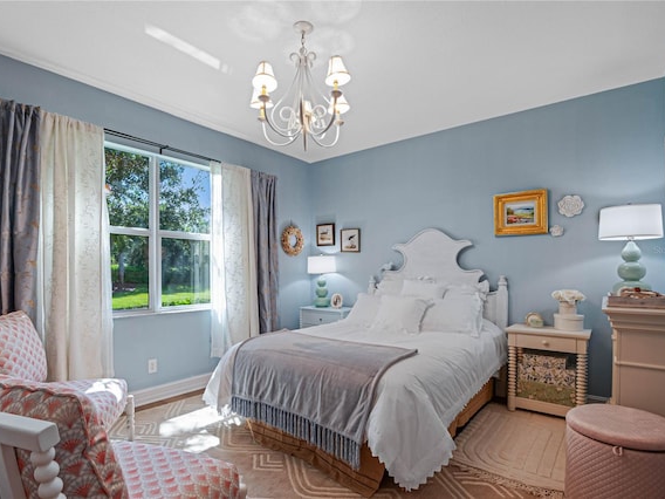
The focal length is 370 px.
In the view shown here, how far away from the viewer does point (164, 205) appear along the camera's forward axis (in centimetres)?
352

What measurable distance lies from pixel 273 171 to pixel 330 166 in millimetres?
827

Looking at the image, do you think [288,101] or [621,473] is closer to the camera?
[621,473]

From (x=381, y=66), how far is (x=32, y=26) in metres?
2.27

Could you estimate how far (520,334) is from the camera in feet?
10.2

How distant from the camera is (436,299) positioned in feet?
11.4

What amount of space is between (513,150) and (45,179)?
13.0 feet

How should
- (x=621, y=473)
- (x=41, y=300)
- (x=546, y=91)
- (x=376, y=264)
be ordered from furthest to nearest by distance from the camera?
(x=376, y=264), (x=546, y=91), (x=41, y=300), (x=621, y=473)

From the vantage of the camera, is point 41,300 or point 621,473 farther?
point 41,300

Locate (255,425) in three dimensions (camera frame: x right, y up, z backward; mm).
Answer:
(-531, -1213, -2517)

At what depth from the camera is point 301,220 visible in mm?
4965

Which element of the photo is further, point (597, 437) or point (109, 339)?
point (109, 339)

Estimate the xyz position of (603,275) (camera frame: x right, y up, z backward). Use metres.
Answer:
(2.24, -0.22, -3.12)

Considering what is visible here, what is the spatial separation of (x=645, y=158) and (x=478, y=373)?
2.17m

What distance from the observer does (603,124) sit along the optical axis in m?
3.16

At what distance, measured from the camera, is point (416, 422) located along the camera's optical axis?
1882mm

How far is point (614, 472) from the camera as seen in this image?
160cm

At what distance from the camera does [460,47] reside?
2508mm

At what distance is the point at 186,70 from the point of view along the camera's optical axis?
9.02 ft

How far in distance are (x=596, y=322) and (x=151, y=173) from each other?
4121 mm

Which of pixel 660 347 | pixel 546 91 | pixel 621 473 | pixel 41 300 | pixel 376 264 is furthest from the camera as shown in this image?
pixel 376 264

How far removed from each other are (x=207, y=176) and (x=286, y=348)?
227 centimetres

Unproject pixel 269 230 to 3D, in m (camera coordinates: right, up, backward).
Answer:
(-0.74, 0.23, -4.31)
